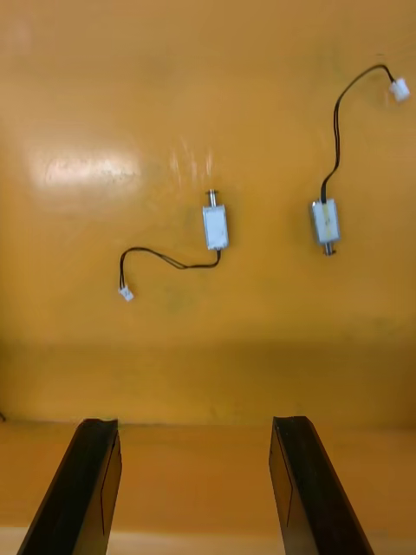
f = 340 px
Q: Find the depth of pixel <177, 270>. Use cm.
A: 18.7
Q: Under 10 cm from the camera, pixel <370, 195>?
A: nope
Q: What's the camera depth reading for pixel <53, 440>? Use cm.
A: 20.3
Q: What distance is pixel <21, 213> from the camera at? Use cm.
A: 18.4
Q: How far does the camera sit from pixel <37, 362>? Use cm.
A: 20.5
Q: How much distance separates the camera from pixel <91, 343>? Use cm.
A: 20.1
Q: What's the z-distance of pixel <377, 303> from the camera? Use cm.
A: 18.5
